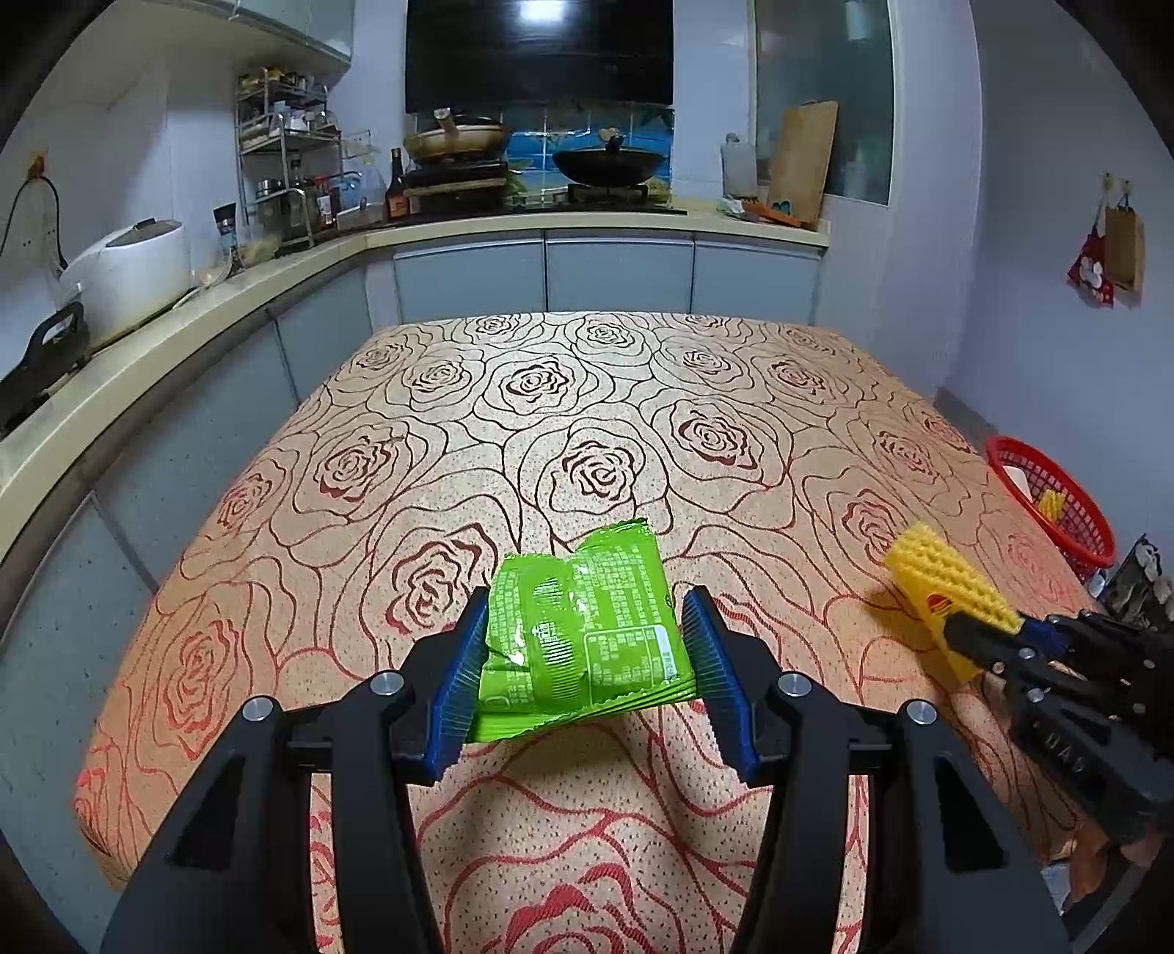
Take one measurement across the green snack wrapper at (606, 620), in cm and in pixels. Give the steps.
True size ≈ 4.5 cm
Edge pixels: (488, 646), (672, 607)
Size in the image = √((672 − 488)² + (646 − 607)²) = 188 px
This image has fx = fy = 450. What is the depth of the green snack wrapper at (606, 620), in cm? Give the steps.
Distance from the camera = focal length × true size / size in the image = 450 × 4.5 / 188 = 10.8 cm
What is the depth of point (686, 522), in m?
0.248
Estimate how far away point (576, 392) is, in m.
0.371
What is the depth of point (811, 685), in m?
0.071
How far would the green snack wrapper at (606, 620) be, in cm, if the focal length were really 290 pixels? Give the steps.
Distance from the camera = focal length × true size / size in the image = 290 × 4.5 / 188 = 6.9 cm
